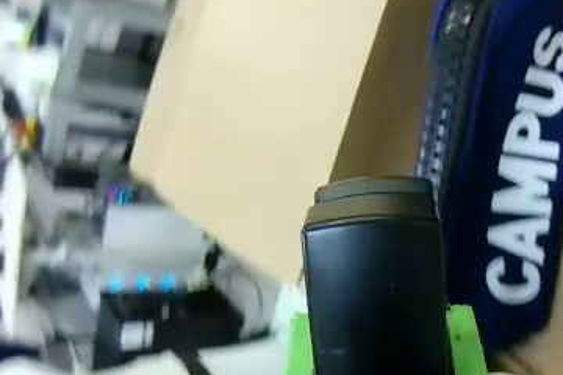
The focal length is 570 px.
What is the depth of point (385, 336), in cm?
11.2
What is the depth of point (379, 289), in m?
0.112
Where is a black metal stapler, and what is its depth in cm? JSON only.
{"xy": [377, 272], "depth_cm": 11.2}
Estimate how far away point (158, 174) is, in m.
0.435
